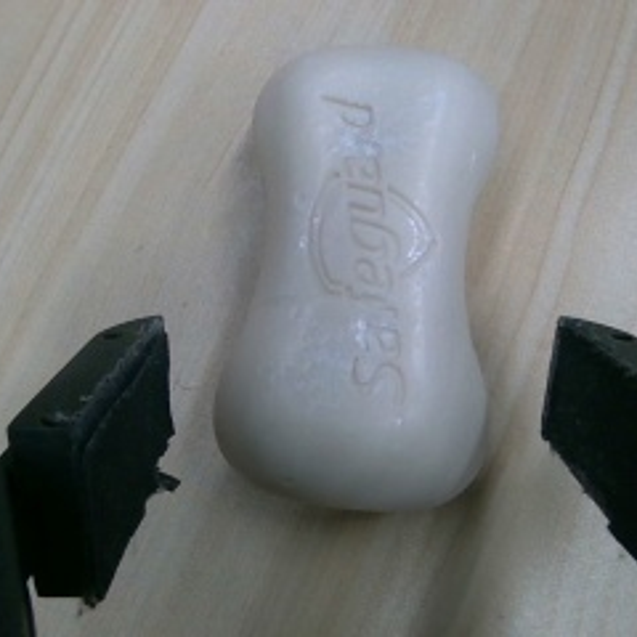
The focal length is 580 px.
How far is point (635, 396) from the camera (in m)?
0.076
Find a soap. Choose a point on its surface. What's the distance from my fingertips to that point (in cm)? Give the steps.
Where the fingertips would meet: pixel (357, 357), depth ~ 11.4 cm
Soap: pixel (351, 391), depth ~ 9.8 cm
Ahead = object depth - fingertip depth = 9.8 - 11.4 = -1.6 cm
Right of the fingertips ~ -0.2 cm
Down from the fingertips ~ 0.5 cm
Total distance = sqrt(ahead**2 + right**2 + down**2) = sqrt((-1.6)**2 + (-0.2)**2 + 0.5**2) = 1.7 cm
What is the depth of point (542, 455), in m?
0.123
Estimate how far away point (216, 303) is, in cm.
13.7
